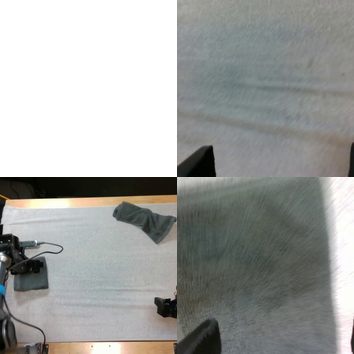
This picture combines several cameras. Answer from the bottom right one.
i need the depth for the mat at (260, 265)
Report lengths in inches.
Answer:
About 6.8 in.
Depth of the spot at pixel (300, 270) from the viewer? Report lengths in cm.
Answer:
About 17.5 cm.
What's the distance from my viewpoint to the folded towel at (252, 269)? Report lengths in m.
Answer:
About 0.171 m.
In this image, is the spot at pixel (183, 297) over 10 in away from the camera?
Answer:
No.
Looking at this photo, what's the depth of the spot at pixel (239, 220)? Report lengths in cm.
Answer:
About 16.2 cm.
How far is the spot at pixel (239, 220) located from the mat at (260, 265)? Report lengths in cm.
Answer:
About 3.7 cm.
